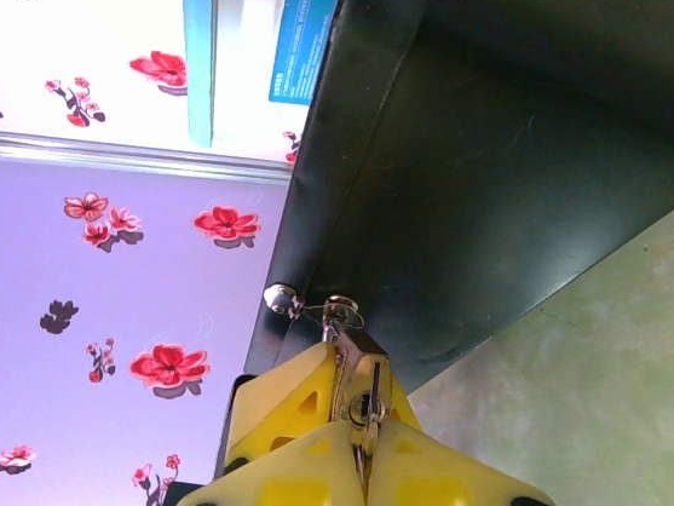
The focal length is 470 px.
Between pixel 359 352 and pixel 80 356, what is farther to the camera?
pixel 80 356

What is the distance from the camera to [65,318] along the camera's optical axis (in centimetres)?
75.9

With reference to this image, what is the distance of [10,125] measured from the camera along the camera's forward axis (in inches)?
32.16

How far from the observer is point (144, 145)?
0.879 metres

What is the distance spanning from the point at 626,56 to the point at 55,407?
0.818m

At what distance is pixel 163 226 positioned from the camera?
85.9 centimetres

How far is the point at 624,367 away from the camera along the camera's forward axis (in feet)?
0.579

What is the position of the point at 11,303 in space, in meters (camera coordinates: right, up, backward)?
(-0.511, -0.079, -0.751)

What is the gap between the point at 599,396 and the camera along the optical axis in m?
0.187

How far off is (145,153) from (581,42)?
892mm

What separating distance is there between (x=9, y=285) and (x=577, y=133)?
87.4cm

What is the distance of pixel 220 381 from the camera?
769 millimetres

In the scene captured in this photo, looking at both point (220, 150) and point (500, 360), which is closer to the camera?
point (500, 360)

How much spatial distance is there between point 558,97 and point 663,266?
9.8 cm

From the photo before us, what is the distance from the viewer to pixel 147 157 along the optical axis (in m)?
0.883

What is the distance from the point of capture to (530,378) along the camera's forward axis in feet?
0.758

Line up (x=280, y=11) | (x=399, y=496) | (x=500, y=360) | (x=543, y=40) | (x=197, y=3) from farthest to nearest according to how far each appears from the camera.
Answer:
(x=280, y=11) > (x=197, y=3) > (x=500, y=360) > (x=543, y=40) > (x=399, y=496)

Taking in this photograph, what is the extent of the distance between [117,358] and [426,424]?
582mm

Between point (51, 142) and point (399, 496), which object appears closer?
point (399, 496)

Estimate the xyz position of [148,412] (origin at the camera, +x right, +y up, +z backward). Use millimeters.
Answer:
(-290, -245, -727)

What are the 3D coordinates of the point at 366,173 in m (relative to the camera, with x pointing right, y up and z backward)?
(0.008, 0.022, -0.131)

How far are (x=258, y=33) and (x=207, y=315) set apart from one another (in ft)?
1.827

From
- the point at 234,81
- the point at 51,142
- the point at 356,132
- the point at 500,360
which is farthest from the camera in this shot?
the point at 51,142
